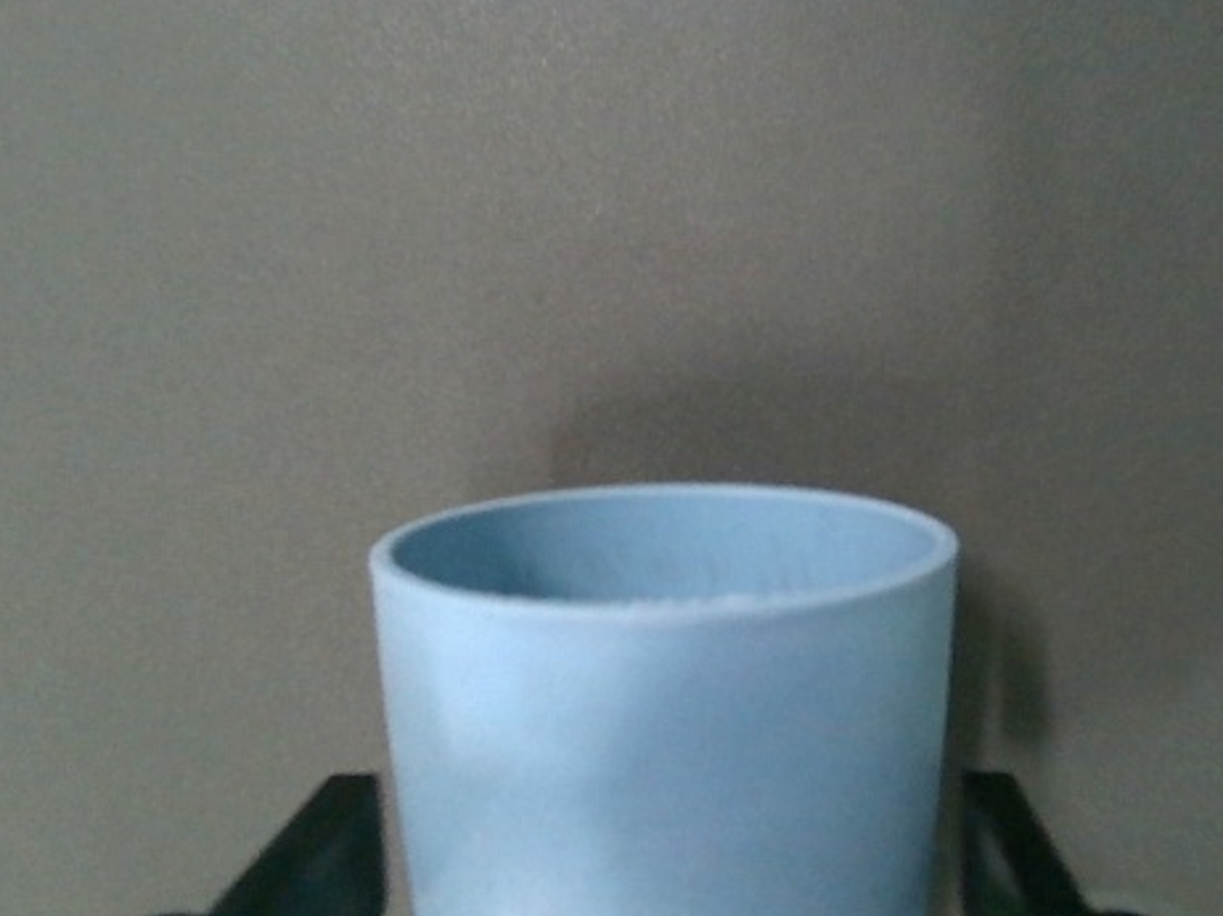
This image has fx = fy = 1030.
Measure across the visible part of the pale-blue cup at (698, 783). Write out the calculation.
Actual size ≈ 6.9 cm
Opposite edges: (395, 783), (938, 783)
Size in the image = 938 - 395 = 543 px
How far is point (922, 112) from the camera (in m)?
0.170
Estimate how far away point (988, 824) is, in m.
0.134
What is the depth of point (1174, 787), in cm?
17.1
